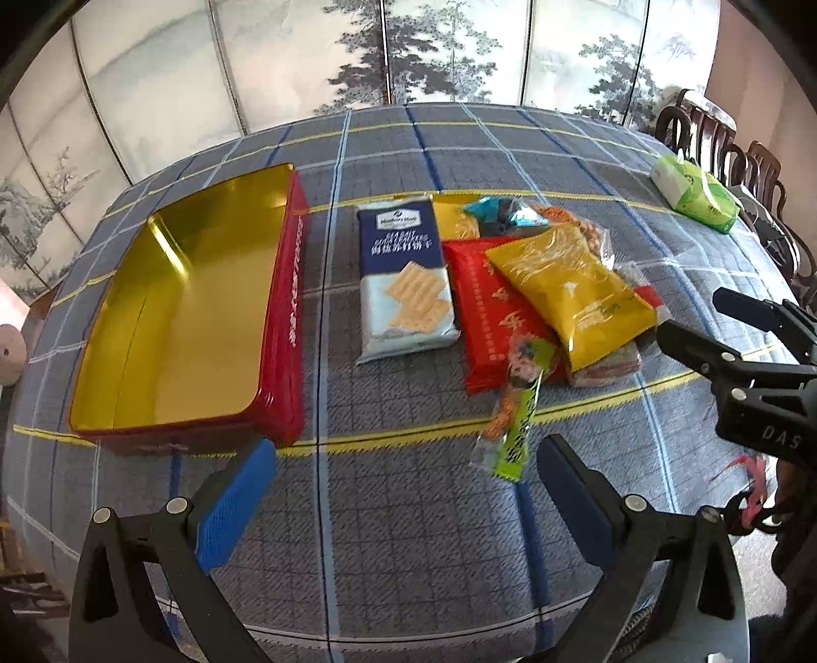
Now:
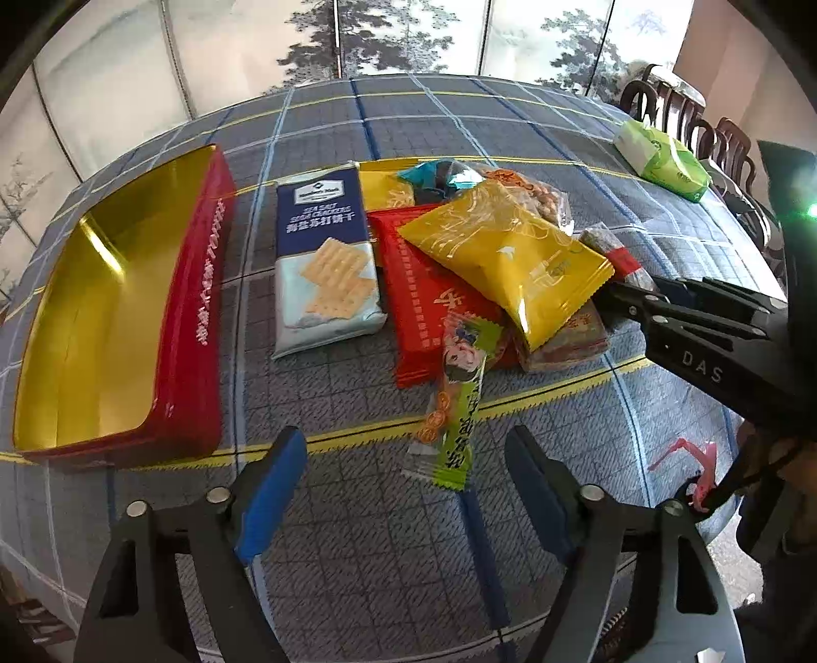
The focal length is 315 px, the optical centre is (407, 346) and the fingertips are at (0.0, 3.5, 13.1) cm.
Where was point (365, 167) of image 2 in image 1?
[435, 198]
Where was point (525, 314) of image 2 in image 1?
[574, 340]
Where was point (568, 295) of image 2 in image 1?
[616, 331]
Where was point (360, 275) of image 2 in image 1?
[438, 297]
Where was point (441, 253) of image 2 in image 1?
[516, 280]
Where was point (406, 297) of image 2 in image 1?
[476, 317]
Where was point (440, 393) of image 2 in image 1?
[504, 399]
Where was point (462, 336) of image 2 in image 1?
[524, 352]
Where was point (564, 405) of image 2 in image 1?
[602, 416]
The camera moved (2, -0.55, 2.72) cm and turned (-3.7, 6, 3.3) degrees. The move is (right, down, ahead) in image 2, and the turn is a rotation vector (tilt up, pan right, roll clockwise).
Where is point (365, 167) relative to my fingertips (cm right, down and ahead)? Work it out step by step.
Match in image 1: (435, 198)
Lens distortion: too large to triangulate
Estimated depth ~ 19.9 cm
Right of the camera ~ -3.0 cm
Down from the camera ~ -13.0 cm
Offset = (right, down, depth) - fingertips = (-3.0, -13.0, 19.9) - (0.0, 3.5, 13.1) = (-3.0, -16.5, 6.8) cm
Is that point where the fingertips would close? no
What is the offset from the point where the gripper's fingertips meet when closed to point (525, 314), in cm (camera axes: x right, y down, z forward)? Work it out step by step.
Match in image 1: (574, 340)
Lens distortion: too large to triangulate
Estimated depth ~ 12.7 cm
Right of the camera ~ 5.0 cm
Down from the camera ~ -1.4 cm
Offset = (right, down, depth) - fingertips = (5.0, -1.4, 12.7) - (0.0, 3.5, 13.1) = (5.0, -4.9, -0.4) cm
Is that point where the fingertips would close? no
